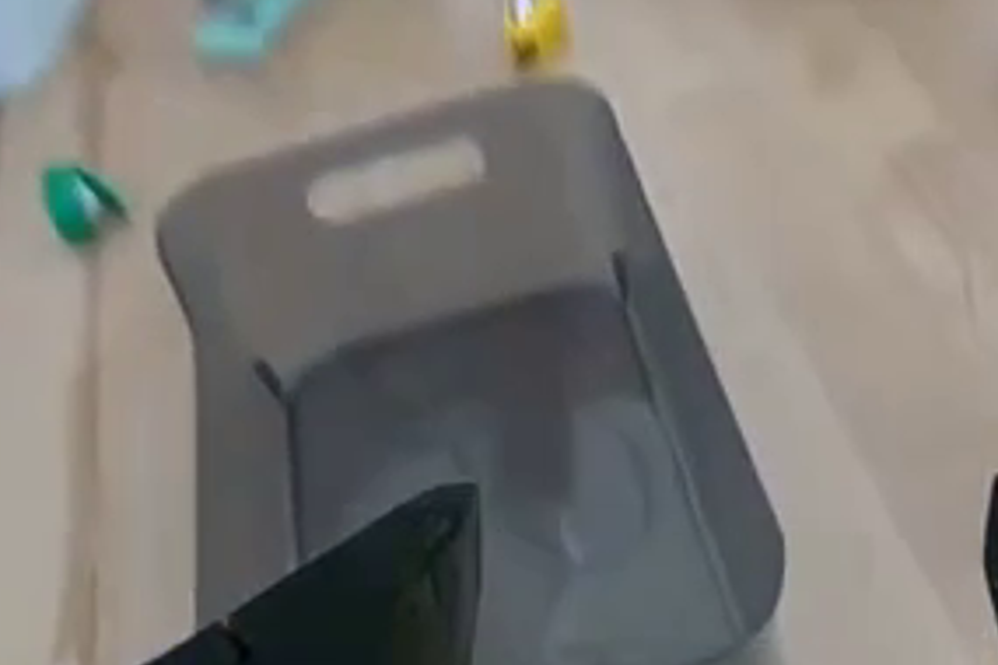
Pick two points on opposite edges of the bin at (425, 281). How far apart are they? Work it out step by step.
Physical size: about 14.2 cm
Opposite edges: (198, 556), (718, 388)
Apparent size = sqrt((718 - 198)^2 + (556 - 388)^2) = 546 px
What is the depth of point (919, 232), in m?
0.39
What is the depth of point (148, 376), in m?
0.40
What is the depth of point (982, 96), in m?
0.43
